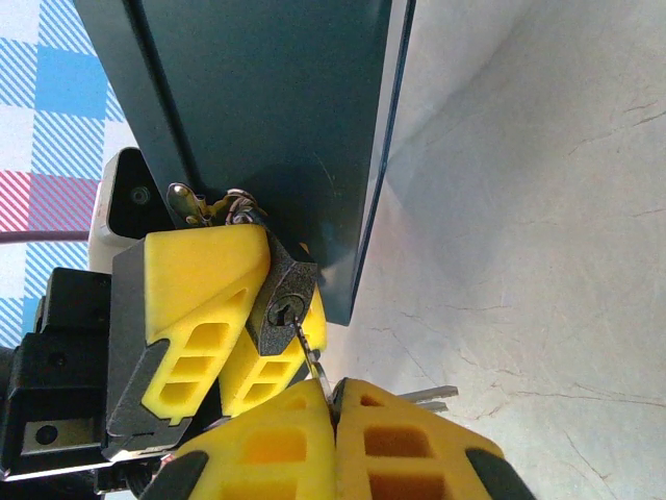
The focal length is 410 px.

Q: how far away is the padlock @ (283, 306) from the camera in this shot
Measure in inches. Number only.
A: 4.5
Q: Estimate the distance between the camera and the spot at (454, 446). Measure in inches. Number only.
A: 2.5
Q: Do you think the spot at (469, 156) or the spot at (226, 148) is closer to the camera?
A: spot at (226, 148)
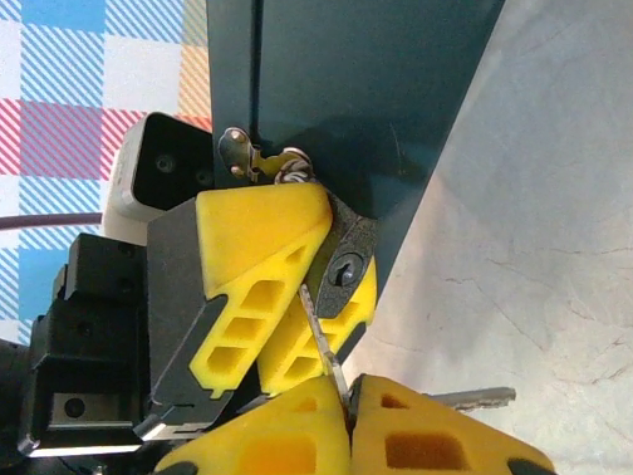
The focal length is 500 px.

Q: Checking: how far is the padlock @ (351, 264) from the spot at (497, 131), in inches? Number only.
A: 5.3
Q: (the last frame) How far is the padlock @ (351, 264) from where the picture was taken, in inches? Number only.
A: 5.6
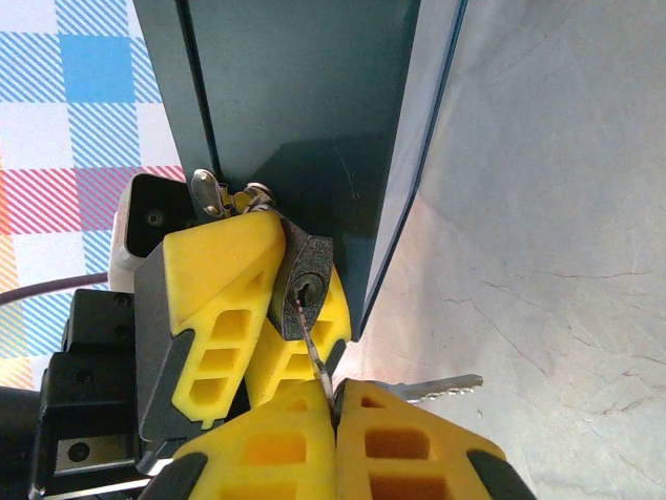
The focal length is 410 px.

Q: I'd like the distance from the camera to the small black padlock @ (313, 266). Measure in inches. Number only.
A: 4.5
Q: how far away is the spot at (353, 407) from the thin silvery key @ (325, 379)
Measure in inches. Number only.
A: 0.5
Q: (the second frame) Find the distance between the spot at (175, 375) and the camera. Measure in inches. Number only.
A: 5.2
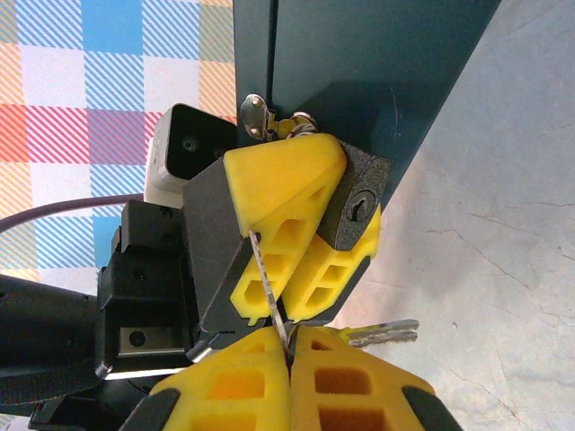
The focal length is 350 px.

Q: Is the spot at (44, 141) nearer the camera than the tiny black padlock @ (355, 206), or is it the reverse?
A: tiny black padlock @ (355, 206)
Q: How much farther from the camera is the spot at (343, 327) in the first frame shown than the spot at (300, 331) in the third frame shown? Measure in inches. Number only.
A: 8.4
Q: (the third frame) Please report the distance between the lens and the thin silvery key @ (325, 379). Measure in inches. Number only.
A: 3.5
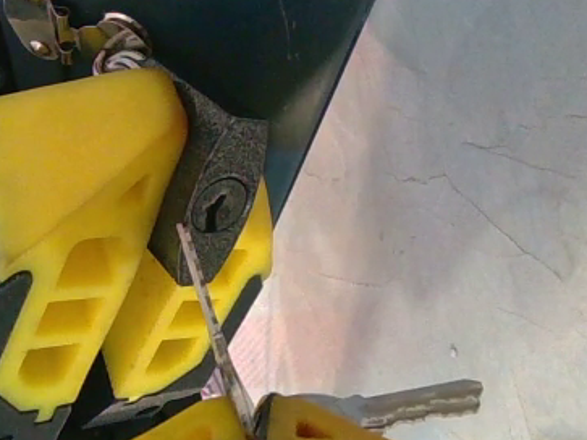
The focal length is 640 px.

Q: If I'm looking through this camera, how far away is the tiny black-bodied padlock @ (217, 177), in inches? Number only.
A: 4.0
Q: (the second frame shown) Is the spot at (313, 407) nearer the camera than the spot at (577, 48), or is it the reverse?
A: spot at (313, 407)
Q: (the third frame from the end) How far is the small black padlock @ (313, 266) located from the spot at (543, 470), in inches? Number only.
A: 5.6
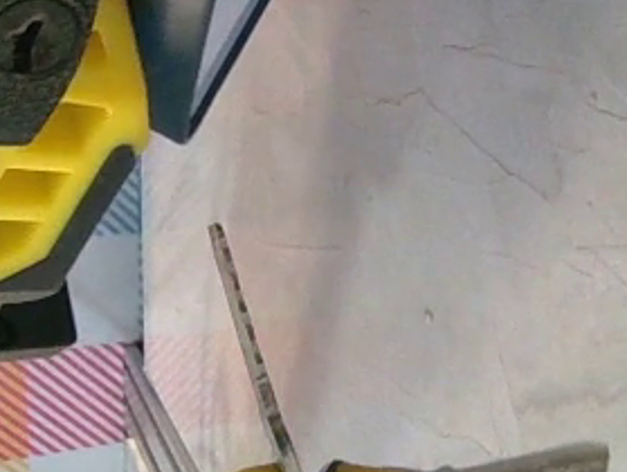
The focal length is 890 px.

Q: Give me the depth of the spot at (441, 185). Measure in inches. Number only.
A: 9.1
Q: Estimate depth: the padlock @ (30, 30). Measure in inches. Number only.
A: 3.9
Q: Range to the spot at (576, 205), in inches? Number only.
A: 7.1
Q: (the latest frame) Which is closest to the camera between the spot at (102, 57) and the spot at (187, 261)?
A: spot at (102, 57)
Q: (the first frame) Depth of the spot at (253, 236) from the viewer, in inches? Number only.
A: 4.5
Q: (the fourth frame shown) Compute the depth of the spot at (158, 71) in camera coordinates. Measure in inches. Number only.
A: 22.6
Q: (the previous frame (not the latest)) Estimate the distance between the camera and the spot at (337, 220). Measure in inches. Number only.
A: 12.4
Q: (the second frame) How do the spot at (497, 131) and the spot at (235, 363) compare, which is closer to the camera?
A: spot at (235, 363)
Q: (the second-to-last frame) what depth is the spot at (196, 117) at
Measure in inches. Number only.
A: 4.0
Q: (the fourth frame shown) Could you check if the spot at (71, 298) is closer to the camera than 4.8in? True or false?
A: False.
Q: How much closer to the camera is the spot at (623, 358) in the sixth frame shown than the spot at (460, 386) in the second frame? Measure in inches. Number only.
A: 3.6
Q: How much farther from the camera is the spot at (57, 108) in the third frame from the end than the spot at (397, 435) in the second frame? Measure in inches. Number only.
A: 18.7
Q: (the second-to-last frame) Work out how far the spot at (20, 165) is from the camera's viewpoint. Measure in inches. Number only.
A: 3.6
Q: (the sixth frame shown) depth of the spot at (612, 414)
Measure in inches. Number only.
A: 7.0
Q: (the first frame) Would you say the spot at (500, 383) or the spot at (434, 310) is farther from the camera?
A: spot at (434, 310)
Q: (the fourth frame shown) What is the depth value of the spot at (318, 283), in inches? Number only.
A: 4.9
